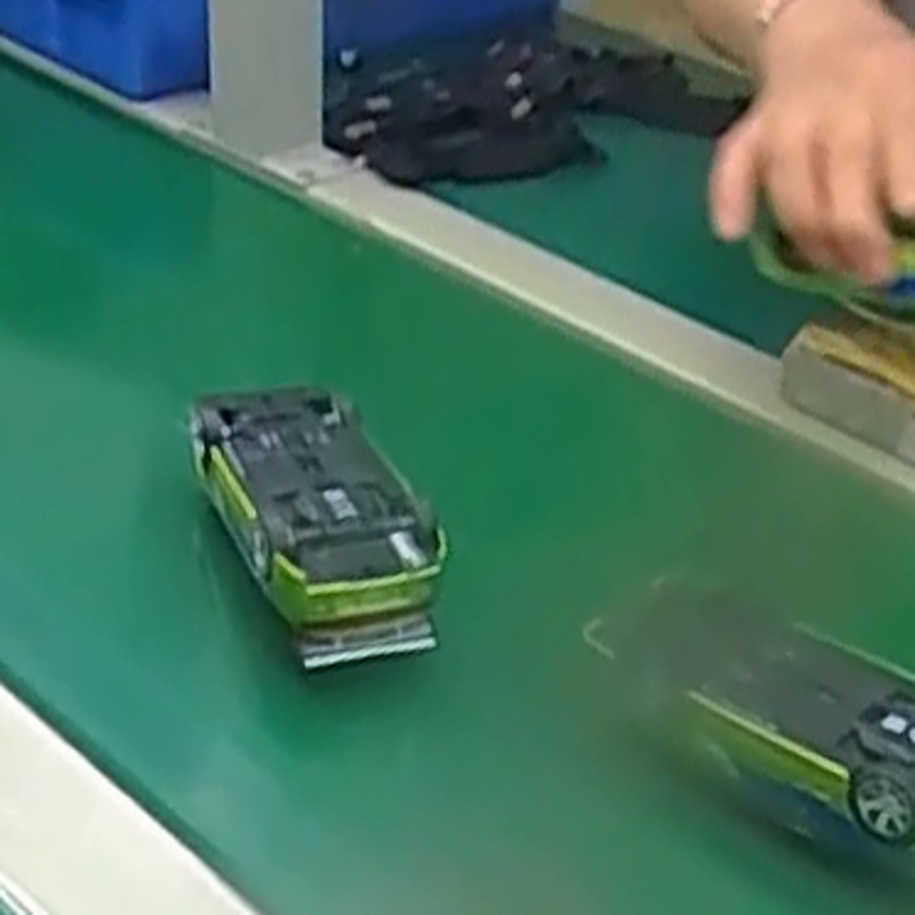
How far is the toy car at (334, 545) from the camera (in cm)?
52.7
